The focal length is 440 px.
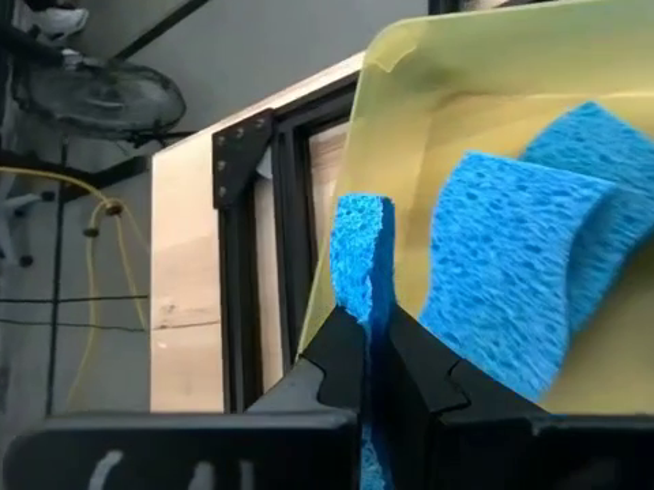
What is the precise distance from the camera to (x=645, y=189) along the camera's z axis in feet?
0.571

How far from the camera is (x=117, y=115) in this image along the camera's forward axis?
1564mm

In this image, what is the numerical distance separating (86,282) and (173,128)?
880mm

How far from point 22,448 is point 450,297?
184 mm

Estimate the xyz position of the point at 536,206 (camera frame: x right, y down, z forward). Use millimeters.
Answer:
(88, -16, 184)

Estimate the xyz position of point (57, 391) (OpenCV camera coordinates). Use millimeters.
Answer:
(-1284, 699, 2100)

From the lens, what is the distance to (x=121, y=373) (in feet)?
5.844

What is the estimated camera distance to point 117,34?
2.263 meters

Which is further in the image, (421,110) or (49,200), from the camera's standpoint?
(49,200)

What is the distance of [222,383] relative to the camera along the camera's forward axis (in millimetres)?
300

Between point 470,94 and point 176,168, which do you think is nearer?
point 470,94

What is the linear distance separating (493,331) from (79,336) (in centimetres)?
225.5

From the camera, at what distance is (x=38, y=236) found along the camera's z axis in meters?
2.451

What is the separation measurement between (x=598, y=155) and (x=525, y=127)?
0.049m

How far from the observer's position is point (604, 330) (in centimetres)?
19.4

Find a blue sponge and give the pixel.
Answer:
(360,266)

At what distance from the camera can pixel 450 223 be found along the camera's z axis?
204 millimetres

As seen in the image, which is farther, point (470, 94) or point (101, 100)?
point (101, 100)
